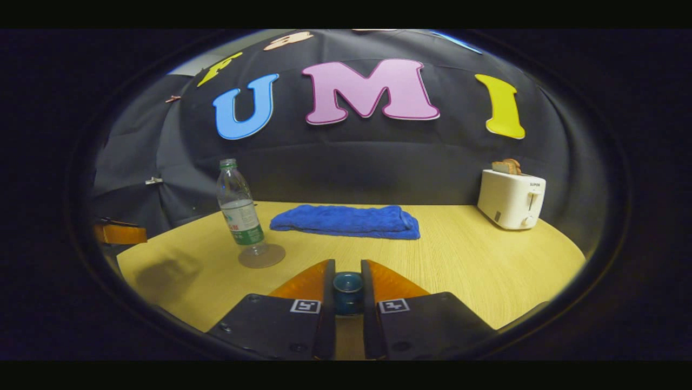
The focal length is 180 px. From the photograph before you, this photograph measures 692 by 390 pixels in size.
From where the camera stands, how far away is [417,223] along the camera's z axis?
407 millimetres

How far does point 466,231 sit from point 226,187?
504mm

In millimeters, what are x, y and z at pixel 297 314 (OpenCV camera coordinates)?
(-19, 51, 64)

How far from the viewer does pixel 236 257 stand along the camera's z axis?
30.1 cm

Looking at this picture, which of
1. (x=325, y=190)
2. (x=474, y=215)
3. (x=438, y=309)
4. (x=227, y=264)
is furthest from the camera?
(x=325, y=190)

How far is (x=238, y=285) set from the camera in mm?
218

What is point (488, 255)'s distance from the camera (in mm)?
235

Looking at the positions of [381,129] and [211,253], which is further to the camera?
[381,129]

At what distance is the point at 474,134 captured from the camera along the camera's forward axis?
1.201ft

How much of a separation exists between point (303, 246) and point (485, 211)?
514 mm

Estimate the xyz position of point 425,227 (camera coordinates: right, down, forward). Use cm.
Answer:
(19.9, 4.1, 39.0)

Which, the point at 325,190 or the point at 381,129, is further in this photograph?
the point at 325,190

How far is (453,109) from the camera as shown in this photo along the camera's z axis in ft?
1.134

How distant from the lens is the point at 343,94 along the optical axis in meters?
0.404

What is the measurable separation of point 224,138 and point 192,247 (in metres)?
0.522

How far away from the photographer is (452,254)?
0.878ft

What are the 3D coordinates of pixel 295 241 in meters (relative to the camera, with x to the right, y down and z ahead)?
(-0.098, 0.071, 0.370)

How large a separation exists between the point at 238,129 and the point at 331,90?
383 mm

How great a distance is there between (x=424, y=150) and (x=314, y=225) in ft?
1.256

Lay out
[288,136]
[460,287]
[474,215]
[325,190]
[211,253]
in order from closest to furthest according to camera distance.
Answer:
[460,287], [211,253], [474,215], [288,136], [325,190]

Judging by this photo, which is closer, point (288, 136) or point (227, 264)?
point (227, 264)

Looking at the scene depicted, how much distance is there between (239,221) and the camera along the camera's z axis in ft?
0.895

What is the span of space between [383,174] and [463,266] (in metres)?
0.383
